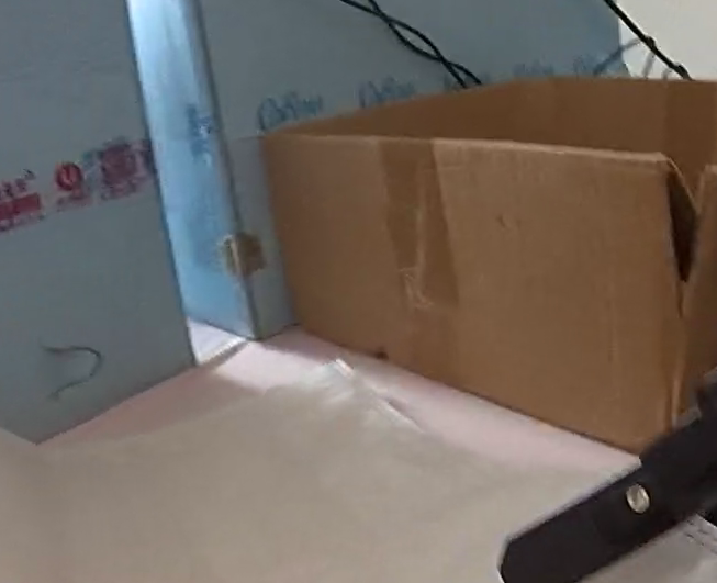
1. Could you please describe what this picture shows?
An open brown cardboard box sits on a pale pink surface in front of blue-grey panels, with a whitish sheet-like item in the foreground and part of a black gripper at the lower right.
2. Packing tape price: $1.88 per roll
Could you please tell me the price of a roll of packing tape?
The packing tape costs $1.88 per roll.
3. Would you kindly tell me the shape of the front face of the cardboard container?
Roughly rectangular
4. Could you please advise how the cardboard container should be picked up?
Support it from underneath with both sides held
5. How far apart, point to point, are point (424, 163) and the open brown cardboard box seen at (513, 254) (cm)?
6.7
